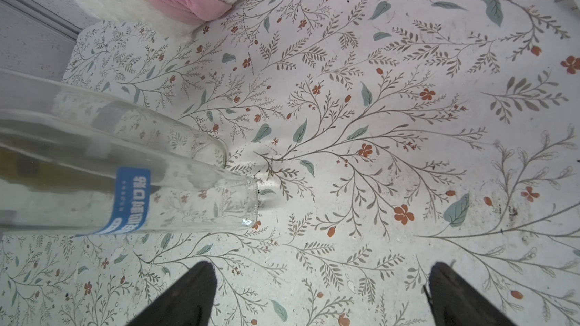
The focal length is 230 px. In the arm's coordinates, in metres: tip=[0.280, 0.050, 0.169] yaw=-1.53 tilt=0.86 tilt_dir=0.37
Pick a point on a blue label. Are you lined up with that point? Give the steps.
Blue label: at (132, 193)
Where the gripper would land if lowered straight down: (379, 249)
Error right in the picture ~ -0.150 m
Error up in the picture ~ 0.040 m
Picture right, in the arm's axes = (cos(yaw), sin(yaw)) = (cos(-1.53), sin(-1.53)) = (0.041, -0.999)
Picture up, in the arm's axes = (-sin(yaw), cos(yaw)) = (0.999, 0.041)
Move = error right * picture right + error up * picture up = -0.150 * (0.041, -0.999) + 0.040 * (0.999, 0.041) = (0.034, 0.151) m
Target = tip + move = (0.280, 0.050) + (0.034, 0.151) = (0.314, 0.201) m
Length of the move = sqrt(0.034**2 + 0.151**2) = 0.155 m
Lined up (within 0.02 m)? 0.155 >= 0.02, so no
